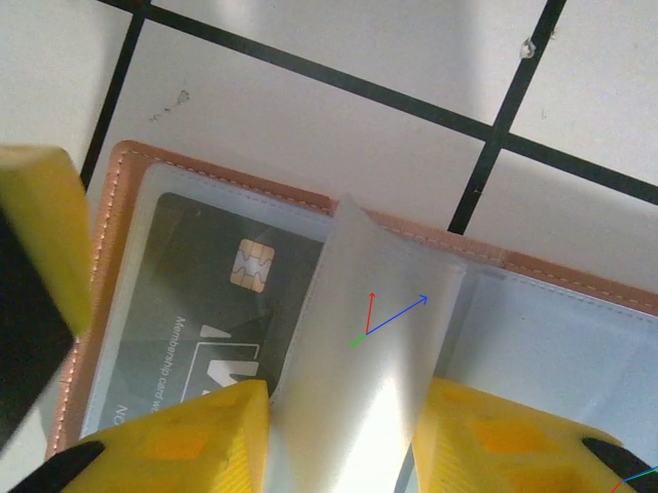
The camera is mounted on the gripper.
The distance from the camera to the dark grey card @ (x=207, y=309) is 0.108 m.
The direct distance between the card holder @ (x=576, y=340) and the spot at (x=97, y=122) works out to 0.137 m.
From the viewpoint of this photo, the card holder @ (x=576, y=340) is 0.095 m away.
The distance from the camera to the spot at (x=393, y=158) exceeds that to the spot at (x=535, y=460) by 0.043 m.
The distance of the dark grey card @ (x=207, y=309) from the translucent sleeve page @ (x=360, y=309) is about 0.044 m.
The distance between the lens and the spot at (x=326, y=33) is 0.101 m.
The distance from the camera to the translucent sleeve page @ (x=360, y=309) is 0.088 m.
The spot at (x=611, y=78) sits 0.091 m from the camera.
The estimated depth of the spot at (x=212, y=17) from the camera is 0.106 m.
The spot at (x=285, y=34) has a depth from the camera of 0.103 m.
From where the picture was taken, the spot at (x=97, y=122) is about 0.113 m away.
